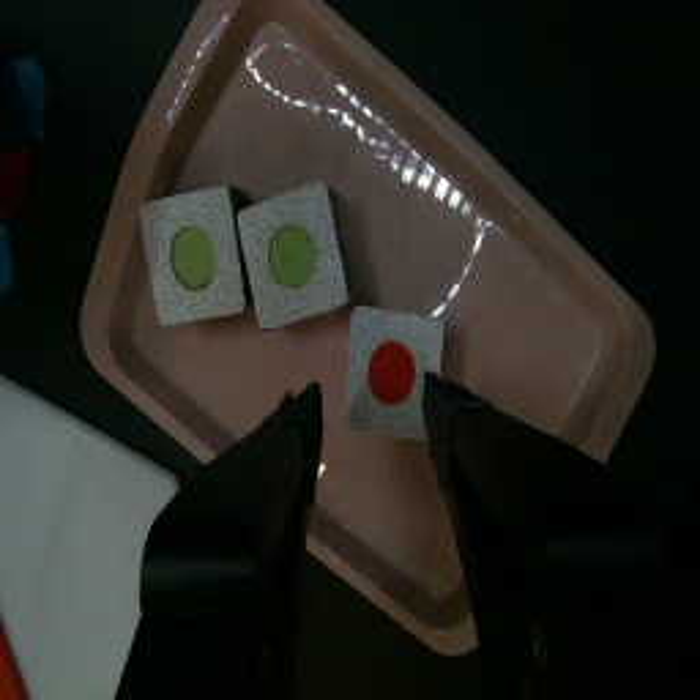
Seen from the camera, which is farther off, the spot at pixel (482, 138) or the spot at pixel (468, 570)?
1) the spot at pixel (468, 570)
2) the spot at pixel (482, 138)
2
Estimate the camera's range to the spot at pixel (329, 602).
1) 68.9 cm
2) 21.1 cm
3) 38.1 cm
2
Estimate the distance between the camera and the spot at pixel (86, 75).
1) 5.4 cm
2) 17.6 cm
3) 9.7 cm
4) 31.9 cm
2
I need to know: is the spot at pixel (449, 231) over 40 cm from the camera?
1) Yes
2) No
2
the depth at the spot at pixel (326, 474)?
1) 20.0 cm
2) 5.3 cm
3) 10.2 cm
1
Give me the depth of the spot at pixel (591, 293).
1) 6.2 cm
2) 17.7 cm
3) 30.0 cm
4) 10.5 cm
2
